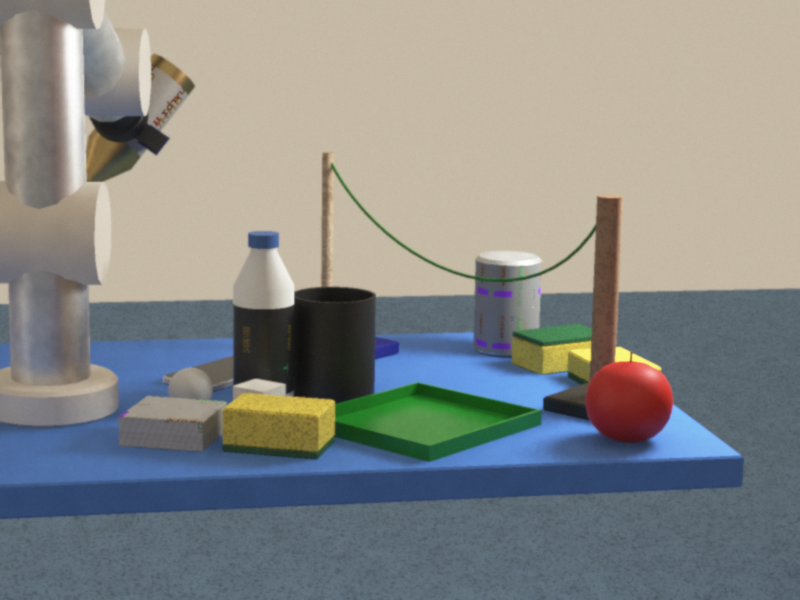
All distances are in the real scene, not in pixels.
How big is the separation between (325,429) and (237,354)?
0.577ft

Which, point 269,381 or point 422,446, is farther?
point 269,381

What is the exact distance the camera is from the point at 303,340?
5.400ft

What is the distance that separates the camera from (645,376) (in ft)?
4.969

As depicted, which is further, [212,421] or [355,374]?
[355,374]

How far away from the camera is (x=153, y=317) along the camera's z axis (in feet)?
19.211

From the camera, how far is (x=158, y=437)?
1492 mm

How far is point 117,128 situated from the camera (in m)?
1.973

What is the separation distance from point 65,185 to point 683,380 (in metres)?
3.763

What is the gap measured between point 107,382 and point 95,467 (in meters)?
0.165

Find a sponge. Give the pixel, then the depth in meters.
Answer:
[279, 426], 1.473 meters

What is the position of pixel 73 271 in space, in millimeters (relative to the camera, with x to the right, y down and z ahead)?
(-303, -26, 1548)

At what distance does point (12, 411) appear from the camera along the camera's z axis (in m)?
1.552

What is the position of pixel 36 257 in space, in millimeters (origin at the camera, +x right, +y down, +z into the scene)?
(-335, -39, 1537)

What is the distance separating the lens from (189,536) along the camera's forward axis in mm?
3640

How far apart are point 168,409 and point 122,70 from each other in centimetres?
45.5

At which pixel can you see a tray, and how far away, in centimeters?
[429, 420], 159.4 centimeters

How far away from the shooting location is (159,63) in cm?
206.0

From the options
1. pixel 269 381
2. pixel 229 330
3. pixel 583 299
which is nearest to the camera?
pixel 269 381
